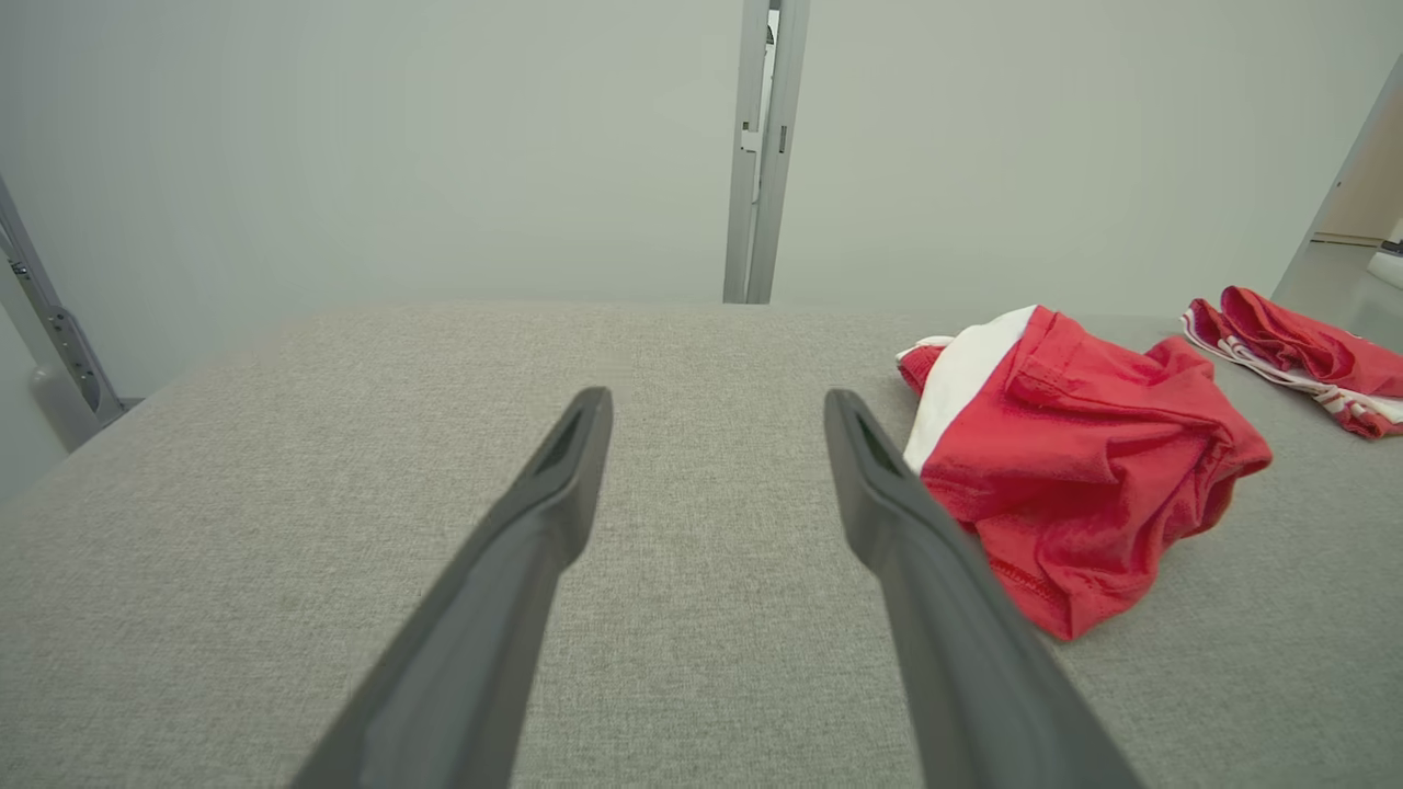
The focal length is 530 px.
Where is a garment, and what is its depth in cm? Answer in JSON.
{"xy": [1079, 459], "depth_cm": 22.3}
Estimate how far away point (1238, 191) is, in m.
0.816
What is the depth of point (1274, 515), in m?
0.288
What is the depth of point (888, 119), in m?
0.731
